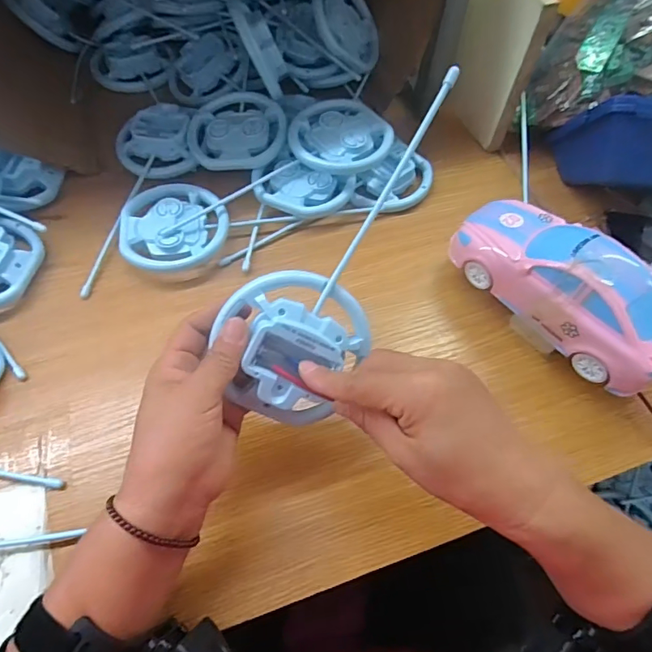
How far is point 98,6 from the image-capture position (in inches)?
23.61

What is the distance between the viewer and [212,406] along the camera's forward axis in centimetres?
27.2

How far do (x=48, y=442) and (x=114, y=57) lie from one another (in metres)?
0.477

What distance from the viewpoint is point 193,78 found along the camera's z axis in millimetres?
558

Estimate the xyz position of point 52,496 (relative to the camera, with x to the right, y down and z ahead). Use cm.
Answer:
(-19.6, 12.2, 34.3)

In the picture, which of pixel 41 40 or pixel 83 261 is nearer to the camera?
pixel 83 261

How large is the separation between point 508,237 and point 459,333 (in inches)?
3.71

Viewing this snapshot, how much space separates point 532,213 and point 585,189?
17.5 cm

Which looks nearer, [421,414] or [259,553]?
[421,414]

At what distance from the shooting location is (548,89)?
1.672ft

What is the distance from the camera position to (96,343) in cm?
41.1

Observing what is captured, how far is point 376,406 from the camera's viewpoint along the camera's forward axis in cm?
26.2

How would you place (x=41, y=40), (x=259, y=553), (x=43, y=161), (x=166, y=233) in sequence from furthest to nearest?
(x=41, y=40), (x=43, y=161), (x=166, y=233), (x=259, y=553)

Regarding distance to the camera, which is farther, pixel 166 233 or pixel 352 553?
pixel 166 233

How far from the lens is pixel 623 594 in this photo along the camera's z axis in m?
0.250

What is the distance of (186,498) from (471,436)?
0.157 metres

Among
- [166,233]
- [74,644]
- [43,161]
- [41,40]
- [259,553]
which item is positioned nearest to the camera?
[74,644]

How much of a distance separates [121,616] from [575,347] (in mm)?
356

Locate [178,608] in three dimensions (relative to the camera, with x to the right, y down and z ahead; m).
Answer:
(-0.093, 0.179, 0.305)

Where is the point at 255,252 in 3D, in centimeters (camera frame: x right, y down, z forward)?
(-6.9, -7.3, 46.6)

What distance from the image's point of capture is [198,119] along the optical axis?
513 mm

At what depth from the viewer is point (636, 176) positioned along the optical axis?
450 millimetres

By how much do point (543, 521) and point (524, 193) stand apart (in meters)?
0.369
